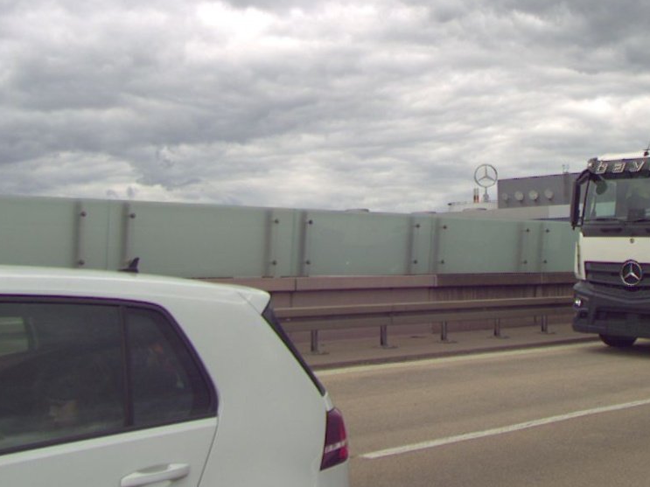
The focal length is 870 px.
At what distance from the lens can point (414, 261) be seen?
586 inches

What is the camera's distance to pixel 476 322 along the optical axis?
624 inches

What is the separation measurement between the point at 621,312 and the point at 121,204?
7.41 meters

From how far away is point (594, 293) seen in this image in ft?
43.3

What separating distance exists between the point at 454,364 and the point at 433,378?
134 cm

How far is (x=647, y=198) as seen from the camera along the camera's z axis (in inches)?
545

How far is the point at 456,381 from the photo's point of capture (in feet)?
31.8

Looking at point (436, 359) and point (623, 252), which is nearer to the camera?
point (436, 359)

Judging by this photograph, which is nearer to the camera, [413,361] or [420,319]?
[413,361]

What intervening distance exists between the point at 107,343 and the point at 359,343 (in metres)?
10.0

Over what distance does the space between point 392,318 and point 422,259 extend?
2.57 metres

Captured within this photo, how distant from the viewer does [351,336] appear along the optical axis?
550 inches

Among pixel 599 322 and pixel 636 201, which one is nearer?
pixel 599 322

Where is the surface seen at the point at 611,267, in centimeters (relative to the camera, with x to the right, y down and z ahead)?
(434, 36, 1302)

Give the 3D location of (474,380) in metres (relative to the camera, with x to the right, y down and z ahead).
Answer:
(1.72, 1.51, 9.88)

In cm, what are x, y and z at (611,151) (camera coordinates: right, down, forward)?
(447, -137, 1338)

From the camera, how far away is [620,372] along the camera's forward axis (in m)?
10.7

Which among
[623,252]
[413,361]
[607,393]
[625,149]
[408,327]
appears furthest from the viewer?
[408,327]

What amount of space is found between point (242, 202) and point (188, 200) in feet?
2.83

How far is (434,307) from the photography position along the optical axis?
13.4 metres

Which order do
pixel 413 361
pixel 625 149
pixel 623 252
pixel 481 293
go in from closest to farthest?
pixel 413 361 → pixel 623 252 → pixel 625 149 → pixel 481 293

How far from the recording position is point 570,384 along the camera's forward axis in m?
9.72

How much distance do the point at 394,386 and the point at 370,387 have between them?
0.27 metres
